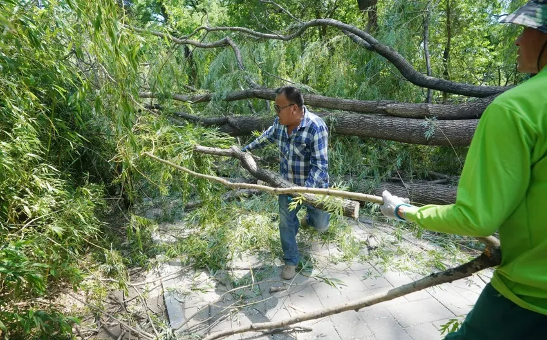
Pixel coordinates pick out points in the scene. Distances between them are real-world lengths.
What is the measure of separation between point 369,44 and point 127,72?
3.53 m

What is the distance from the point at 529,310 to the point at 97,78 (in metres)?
3.16

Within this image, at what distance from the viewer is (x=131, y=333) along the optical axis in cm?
232

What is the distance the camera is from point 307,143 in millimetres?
2621

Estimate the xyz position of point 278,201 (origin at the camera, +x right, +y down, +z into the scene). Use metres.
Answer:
(0.05, 0.28, 2.82)

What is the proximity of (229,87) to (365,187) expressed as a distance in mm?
2665

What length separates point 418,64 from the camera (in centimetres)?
536

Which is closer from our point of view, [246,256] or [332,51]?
[246,256]

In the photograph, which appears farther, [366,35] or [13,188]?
[366,35]

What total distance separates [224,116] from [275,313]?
3333 millimetres

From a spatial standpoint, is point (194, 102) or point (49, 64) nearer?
point (49, 64)

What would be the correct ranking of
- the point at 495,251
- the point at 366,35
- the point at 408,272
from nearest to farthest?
the point at 495,251 → the point at 408,272 → the point at 366,35

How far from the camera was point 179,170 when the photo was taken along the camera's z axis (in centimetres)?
309

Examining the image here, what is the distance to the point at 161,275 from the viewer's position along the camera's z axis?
301 centimetres

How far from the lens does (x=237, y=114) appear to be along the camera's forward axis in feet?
18.1

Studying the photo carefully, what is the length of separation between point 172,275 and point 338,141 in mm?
2674

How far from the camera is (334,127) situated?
423 cm

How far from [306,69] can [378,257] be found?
3.28 metres

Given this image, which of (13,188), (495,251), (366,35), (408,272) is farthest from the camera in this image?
(366,35)

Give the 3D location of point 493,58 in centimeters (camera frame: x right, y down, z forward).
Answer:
(526, -266, 755)

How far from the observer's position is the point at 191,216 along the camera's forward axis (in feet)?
11.4

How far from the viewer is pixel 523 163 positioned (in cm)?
96

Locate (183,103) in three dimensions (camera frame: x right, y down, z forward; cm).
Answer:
(-137, -102, 482)
